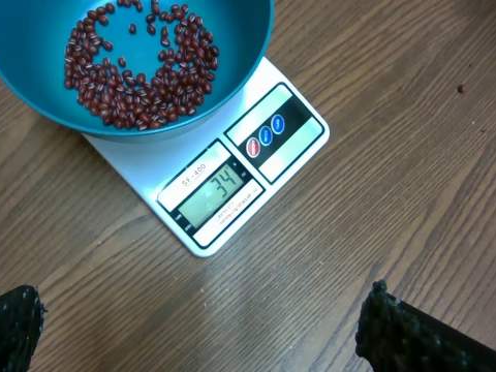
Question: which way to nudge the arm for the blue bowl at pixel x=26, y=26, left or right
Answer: Left

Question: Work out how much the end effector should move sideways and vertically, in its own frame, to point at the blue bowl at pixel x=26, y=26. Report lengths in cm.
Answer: Left 11.6 centimeters, up 7.1 centimeters

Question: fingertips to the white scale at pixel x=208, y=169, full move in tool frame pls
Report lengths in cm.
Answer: Right 0.2 centimeters, down 3.0 centimeters, forward 16.7 centimeters

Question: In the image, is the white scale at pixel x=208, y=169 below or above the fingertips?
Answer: Above

